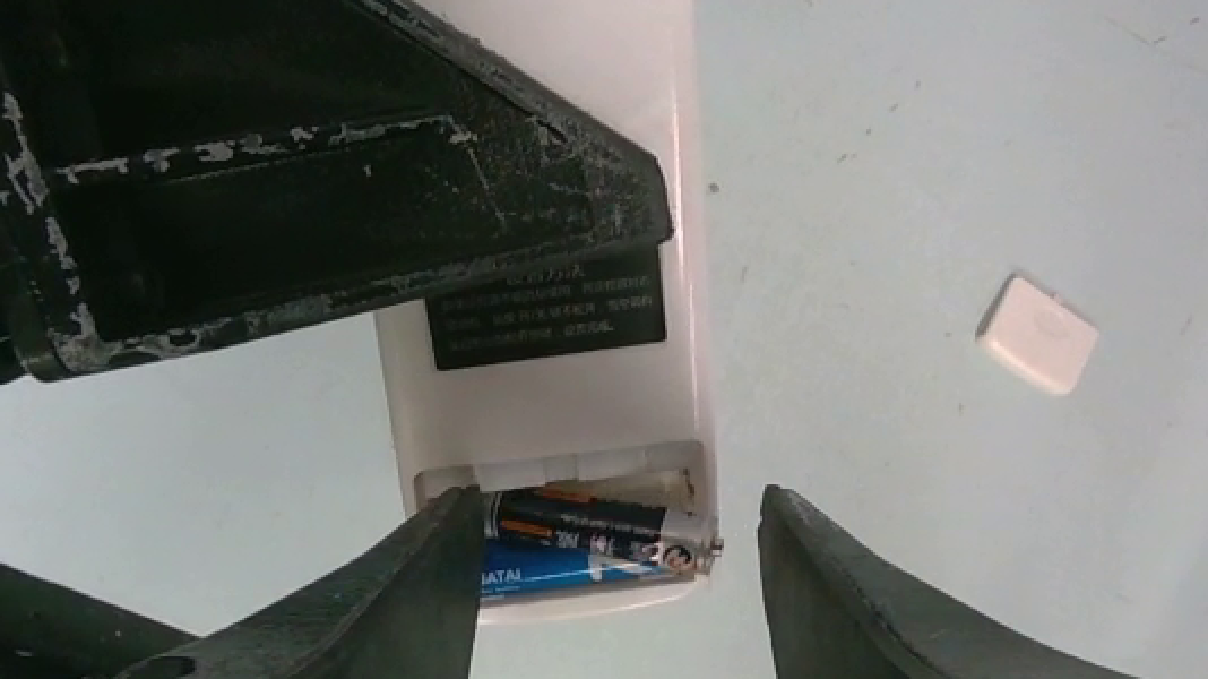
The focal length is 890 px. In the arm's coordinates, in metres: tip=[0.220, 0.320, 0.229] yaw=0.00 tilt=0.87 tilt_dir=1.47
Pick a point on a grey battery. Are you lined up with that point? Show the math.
Grey battery: at (548, 517)
Spot straight below the gripper: (617, 507)
Offset right in the image ~ -0.012 m
Offset up in the image ~ -0.001 m
Image right, in the arm's axes = (cos(yaw), sin(yaw)) = (cos(0.00), sin(0.00)) = (1.000, 0.000)
Image up, in the arm's axes = (-sin(yaw), cos(yaw)) = (0.000, 1.000)
Move = offset right * image right + offset up * image up = -0.012 * (1.000, 0.000) + (-0.001) * (0.000, 1.000) = (-0.012, -0.001) m
Goal = tip + move = (0.220, 0.320) + (-0.012, -0.001) = (0.208, 0.319) m
Distance to move = sqrt((-0.012)**2 + (-0.001)**2) = 0.012 m
Lined up (within 0.02 m)? 0.012 < 0.02, so yes
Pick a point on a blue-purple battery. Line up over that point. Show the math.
Blue-purple battery: at (516, 571)
Spot straight below the gripper: (617, 507)
Offset right in the image ~ -0.017 m
Offset up in the image ~ -0.011 m
Image right, in the arm's axes = (cos(yaw), sin(yaw)) = (cos(0.00), sin(0.00)) = (1.000, 0.000)
Image up, in the arm's axes = (-sin(yaw), cos(yaw)) = (0.000, 1.000)
Move = offset right * image right + offset up * image up = -0.017 * (1.000, 0.000) + (-0.011) * (0.000, 1.000) = (-0.017, -0.011) m
Goal = tip + move = (0.220, 0.320) + (-0.017, -0.011) = (0.203, 0.309) m
Distance to move = sqrt((-0.017)**2 + (-0.011)**2) = 0.02025 m
Lined up already (within 0.02 m)? 0.02025 >= 0.02, so no
